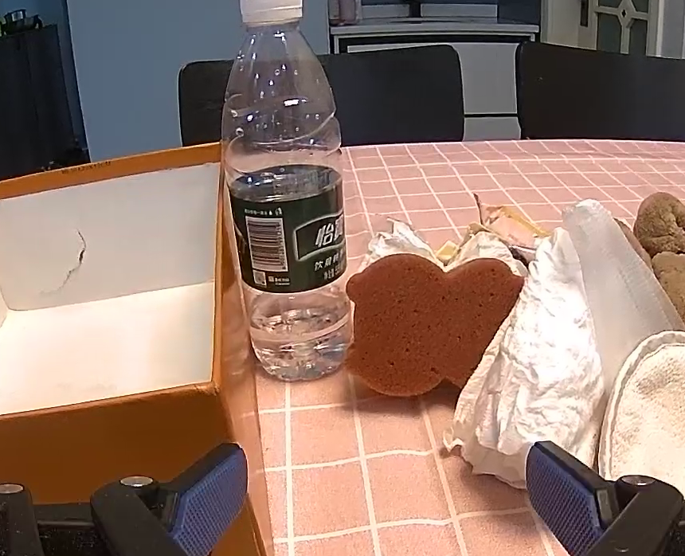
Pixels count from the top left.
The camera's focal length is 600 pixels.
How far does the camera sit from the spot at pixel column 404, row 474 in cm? 29
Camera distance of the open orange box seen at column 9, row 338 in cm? 42
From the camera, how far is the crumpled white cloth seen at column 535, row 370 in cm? 24
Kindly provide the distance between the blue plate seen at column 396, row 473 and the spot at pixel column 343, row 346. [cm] Can't see any blue plate.
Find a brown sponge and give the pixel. column 424, row 322
